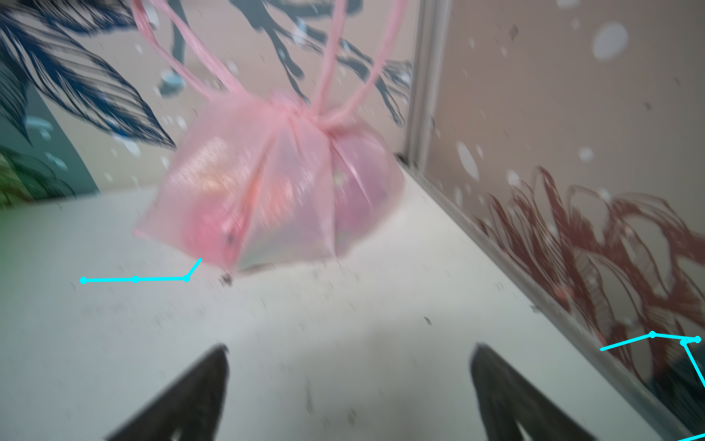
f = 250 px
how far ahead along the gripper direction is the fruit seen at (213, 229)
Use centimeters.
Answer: about 14.2cm
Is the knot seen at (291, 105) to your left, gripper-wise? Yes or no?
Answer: yes
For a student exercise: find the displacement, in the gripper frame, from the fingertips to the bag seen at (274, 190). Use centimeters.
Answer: left by 6.9cm, then up by 0.3cm, then forward by 15.8cm
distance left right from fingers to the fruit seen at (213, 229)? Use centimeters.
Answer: left by 12.7cm
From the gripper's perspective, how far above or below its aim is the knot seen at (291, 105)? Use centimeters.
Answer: up by 6.7cm
